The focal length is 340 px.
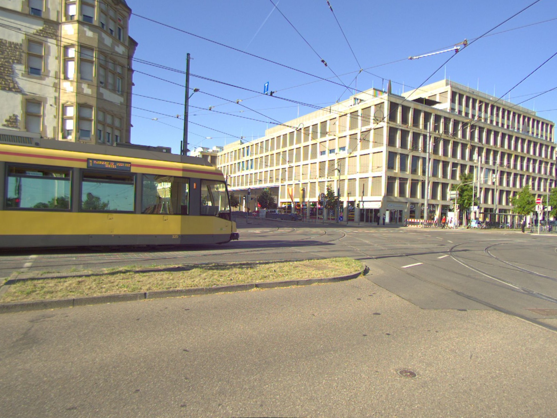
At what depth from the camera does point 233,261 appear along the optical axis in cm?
866

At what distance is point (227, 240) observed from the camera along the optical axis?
14135 millimetres

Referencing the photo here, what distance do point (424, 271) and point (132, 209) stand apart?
8848mm

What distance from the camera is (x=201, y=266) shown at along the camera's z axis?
770 centimetres

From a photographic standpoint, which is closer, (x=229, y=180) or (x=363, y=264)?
(x=363, y=264)

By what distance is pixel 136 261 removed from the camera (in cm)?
882

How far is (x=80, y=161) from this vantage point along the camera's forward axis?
10175 mm

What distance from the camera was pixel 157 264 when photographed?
7.72m

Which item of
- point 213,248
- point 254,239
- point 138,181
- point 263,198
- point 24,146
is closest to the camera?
point 24,146

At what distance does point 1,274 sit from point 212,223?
6.72m

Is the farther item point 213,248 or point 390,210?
point 390,210

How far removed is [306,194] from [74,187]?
2404 inches

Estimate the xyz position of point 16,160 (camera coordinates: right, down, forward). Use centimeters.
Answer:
(-730, -129, 934)

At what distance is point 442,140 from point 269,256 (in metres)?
60.9

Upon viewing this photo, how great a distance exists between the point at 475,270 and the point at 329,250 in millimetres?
4767

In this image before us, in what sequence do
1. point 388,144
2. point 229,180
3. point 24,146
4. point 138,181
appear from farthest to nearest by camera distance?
point 388,144 > point 229,180 > point 138,181 > point 24,146

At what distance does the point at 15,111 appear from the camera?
20655 millimetres

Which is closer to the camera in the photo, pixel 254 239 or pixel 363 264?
pixel 363 264

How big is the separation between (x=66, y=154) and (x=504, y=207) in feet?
275

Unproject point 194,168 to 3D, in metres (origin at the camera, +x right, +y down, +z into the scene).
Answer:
(-2.99, -1.36, 12.00)

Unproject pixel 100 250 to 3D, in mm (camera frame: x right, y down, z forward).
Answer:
(-5510, 1230, 10441)

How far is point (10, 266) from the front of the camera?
7464mm

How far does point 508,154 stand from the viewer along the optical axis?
73831 millimetres
